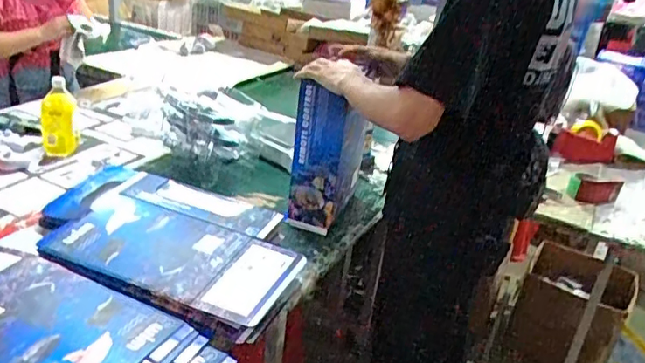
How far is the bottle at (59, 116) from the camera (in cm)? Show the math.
Edge pixels: (56, 75), (61, 157)
Real span ≈ 22.0 cm
Span in pixels = sqrt((61 - 56)^2 + (157 - 75)^2) = 82 px
Focal length ≈ 560 px
Distance = focal length * real span / span in pixels = 560 * 22.0 / 82 = 150.2 cm
